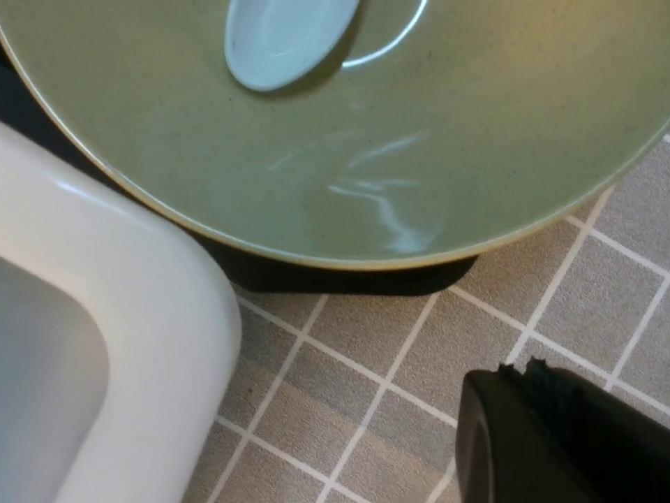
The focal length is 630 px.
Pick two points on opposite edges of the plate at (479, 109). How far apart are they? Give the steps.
Real span ≈ 17.3 cm
Opposite edges: (67, 134), (661, 134)
Span in pixels = 661 - 67 = 594 px
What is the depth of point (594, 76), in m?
0.209
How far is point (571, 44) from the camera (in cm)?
22.0
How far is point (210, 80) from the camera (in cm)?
24.6
